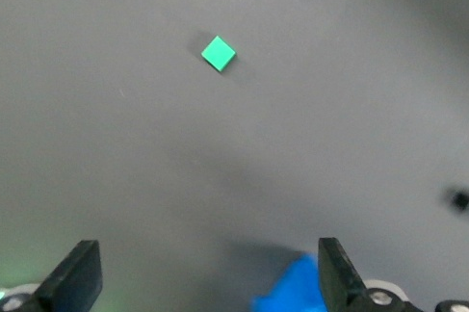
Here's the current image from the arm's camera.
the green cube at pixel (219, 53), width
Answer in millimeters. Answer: Something like 40 millimeters.
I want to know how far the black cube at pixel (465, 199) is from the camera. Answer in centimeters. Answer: 61.8 centimeters.
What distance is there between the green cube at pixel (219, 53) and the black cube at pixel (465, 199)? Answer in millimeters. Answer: Estimated: 474 millimeters.
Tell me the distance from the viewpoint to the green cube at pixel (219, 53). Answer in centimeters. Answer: 55.8 centimeters or so.
